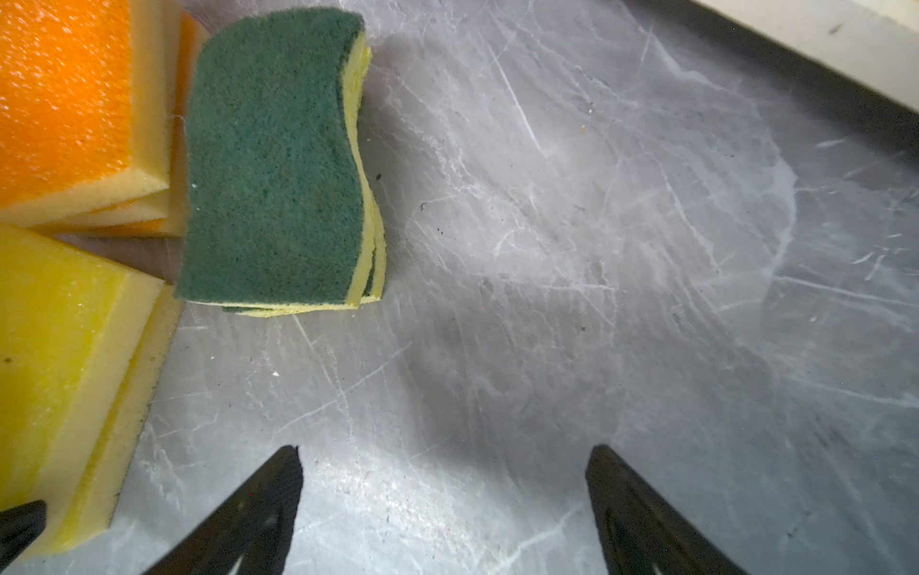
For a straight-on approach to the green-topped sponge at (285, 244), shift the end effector 2.2 in to the left and 1.8 in up.
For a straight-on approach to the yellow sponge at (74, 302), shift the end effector 6.0 in to the left and 0.8 in up.
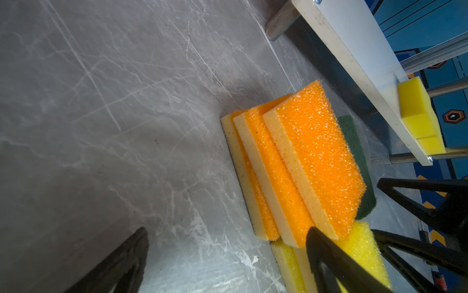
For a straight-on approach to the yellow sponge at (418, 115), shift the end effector 13.2 in to the right and 0.0 in up.
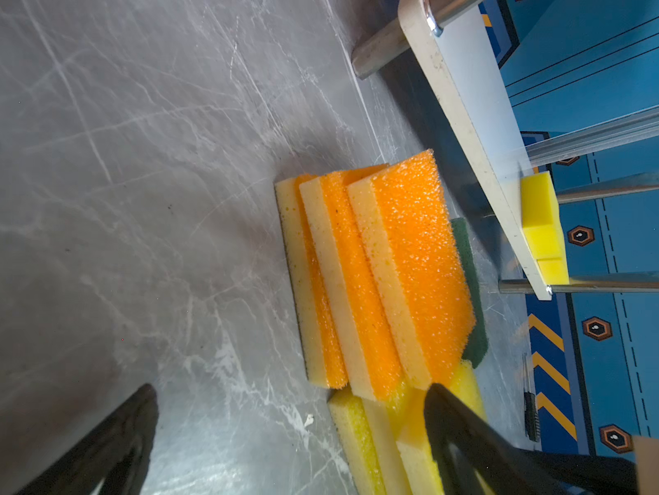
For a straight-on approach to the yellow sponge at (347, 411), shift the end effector 1.4 in to the right and 2.9 in down.
